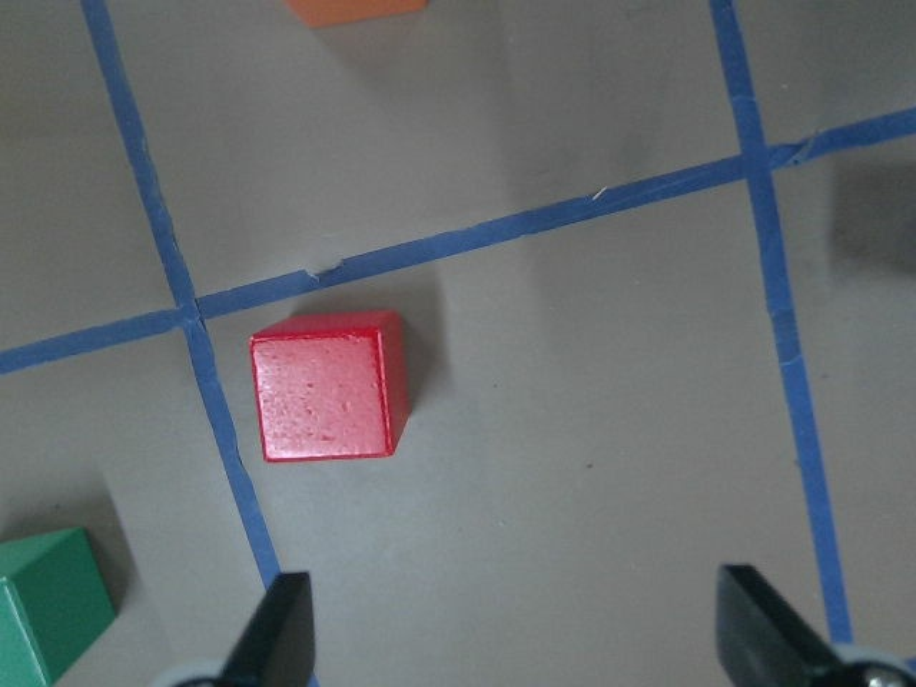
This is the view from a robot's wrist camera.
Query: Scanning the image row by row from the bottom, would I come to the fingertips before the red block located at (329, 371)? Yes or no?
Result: Yes.
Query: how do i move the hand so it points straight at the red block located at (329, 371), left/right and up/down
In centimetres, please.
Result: Move the gripper 5.9 centimetres left and 4.1 centimetres up.
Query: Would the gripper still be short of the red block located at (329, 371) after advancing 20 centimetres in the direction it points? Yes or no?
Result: no
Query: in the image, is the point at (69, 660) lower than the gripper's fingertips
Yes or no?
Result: Yes.
